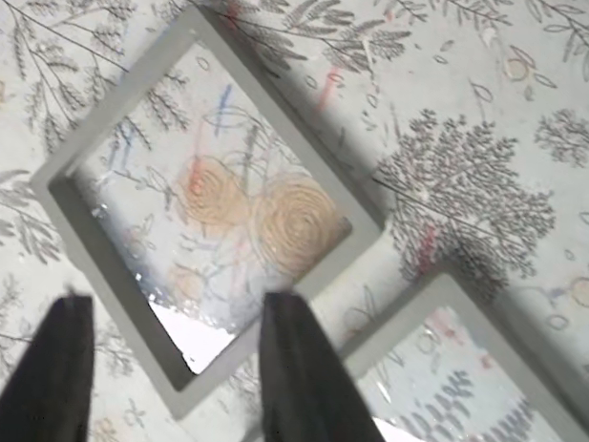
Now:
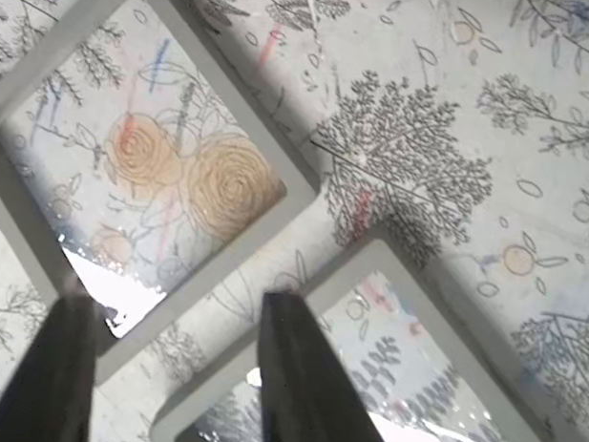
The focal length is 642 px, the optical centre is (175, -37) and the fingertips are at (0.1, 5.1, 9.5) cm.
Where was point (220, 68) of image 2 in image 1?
[282, 110]
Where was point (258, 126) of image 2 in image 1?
[321, 165]
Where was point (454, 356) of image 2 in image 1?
[528, 389]
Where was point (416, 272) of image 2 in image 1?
[484, 305]
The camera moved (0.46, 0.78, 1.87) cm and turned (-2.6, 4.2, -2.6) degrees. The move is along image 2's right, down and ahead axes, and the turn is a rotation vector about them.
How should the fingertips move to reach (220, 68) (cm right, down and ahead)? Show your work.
Match in image 1: (282, 110)
Lens distortion: small, but non-square pixels can throw off triangulation
Estimated depth ≈ 23.8 cm
Right of the camera ≈ 1.7 cm
Down from the camera ≈ 3.6 cm
From the fingertips = (right, down, depth) − fingertips = (1.7, 3.6, 23.8) − (0.1, 5.1, 9.5) = (1.6, -1.5, 14.3) cm
If I closed now, would that point be between the fingertips? no
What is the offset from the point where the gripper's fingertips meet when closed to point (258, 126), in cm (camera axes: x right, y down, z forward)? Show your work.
Match in image 1: (321, 165)
Lens distortion: small, but non-square pixels can throw off triangulation
Estimated depth ≈ 23.1 cm
Right of the camera ≈ 3.0 cm
Down from the camera ≈ 5.5 cm
From the fingertips = (right, down, depth) − fingertips = (3.0, 5.5, 23.1) − (0.1, 5.1, 9.5) = (2.9, 0.4, 13.6) cm
If I closed now, would that point be between the fingertips? no
